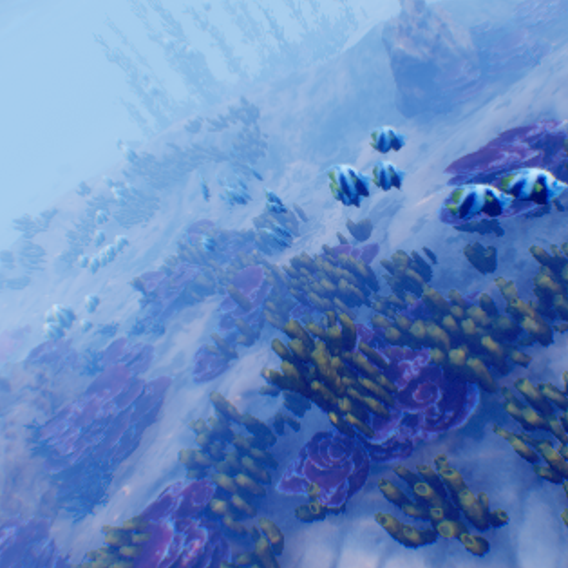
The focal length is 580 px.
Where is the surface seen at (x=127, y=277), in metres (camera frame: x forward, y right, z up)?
(18.97, -4.87, 0.29)

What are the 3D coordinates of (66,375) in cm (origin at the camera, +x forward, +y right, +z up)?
(1319, -463, -190)

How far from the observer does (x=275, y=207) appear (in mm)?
8137

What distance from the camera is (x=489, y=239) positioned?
778 cm

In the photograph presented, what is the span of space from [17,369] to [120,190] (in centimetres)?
776

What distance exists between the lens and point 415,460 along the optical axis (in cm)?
661

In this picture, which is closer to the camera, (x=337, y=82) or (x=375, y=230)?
(x=375, y=230)

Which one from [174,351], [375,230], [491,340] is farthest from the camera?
[174,351]

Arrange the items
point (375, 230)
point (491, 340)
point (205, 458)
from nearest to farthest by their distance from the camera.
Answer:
1. point (491, 340)
2. point (205, 458)
3. point (375, 230)

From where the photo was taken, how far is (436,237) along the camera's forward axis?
8791mm

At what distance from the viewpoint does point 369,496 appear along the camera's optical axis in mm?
6726

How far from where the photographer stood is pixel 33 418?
1151 cm

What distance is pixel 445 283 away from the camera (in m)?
7.97

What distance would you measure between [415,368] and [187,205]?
14847 mm

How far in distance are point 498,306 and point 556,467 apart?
7.59ft

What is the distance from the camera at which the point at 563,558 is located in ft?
16.4

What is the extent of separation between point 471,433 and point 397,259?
2730mm

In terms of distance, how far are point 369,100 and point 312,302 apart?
9.19 metres

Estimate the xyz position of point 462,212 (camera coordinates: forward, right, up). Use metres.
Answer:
(5.26, 1.69, 0.68)

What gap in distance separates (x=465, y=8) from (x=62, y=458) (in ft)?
49.6

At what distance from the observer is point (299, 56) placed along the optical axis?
1203 inches

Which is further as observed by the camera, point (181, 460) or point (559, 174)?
point (181, 460)

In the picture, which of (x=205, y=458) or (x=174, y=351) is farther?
(x=174, y=351)
